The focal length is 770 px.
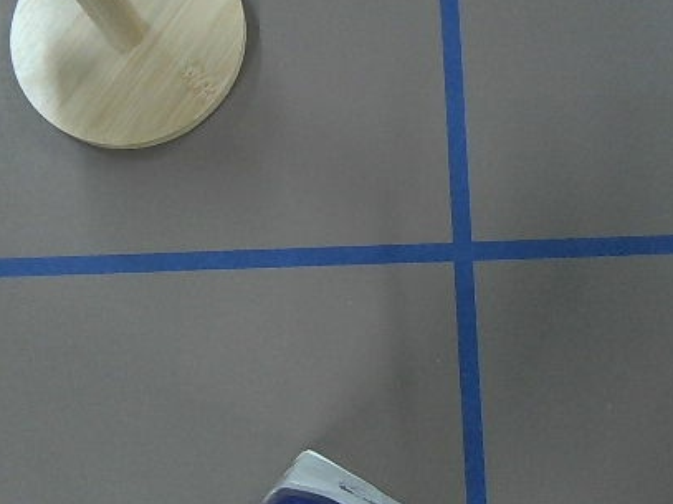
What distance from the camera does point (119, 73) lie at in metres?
0.41

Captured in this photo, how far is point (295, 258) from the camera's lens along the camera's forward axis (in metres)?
0.40

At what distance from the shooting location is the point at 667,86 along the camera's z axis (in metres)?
0.41

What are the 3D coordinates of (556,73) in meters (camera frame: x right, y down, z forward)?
(0.117, -0.095, 0.409)

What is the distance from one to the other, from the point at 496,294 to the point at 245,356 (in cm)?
13.3

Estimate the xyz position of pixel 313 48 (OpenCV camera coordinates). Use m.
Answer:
(-0.013, -0.110, 0.417)

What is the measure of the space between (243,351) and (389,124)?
14.2 cm

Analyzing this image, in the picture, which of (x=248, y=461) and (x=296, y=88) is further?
(x=296, y=88)

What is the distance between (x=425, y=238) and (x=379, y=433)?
0.10 meters

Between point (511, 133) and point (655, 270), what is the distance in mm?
102

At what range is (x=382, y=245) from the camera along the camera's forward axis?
401mm

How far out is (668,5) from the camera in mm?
411

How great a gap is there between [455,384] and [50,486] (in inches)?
8.33

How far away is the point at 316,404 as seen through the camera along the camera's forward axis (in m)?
0.39

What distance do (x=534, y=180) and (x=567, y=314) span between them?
0.07m

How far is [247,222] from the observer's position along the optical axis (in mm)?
405

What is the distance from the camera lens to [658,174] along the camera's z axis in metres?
0.40

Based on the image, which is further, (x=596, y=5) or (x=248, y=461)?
(x=596, y=5)

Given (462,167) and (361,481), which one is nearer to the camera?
(361,481)

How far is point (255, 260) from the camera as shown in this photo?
40.2cm

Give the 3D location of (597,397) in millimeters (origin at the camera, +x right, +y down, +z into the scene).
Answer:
(131, 73, 385)
